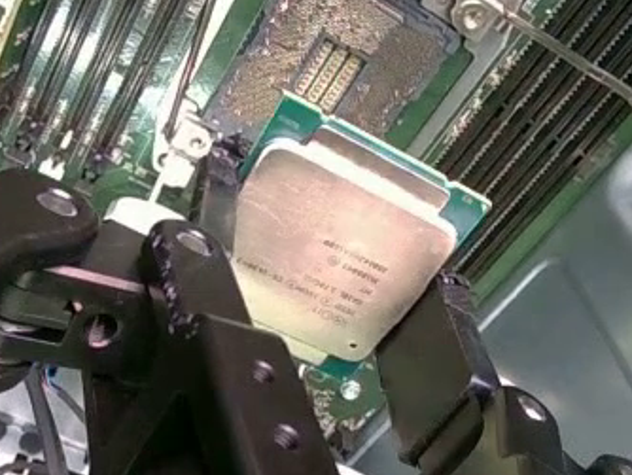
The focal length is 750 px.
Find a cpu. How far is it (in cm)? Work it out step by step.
Location: (341, 248)
Endpoints: (241, 188), (422, 291)
Span in the image = √((422 − 241)² + (291 − 188)²) = 208 px
Real span ≈ 4.2 cm
Distance from the camera = focal length × real span / span in the image = 750 × 4.2 / 208 = 15.1 cm
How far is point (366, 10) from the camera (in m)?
0.201
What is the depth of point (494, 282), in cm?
25.6
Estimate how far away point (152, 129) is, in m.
0.223
